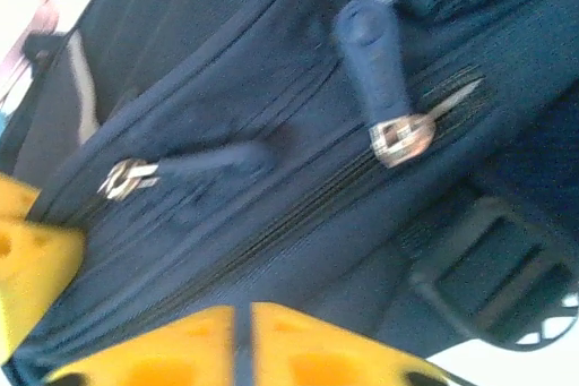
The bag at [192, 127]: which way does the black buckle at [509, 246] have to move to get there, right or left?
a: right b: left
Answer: b
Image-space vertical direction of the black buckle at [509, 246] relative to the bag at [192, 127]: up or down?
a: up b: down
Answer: b
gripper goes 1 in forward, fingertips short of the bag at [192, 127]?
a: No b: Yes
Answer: b
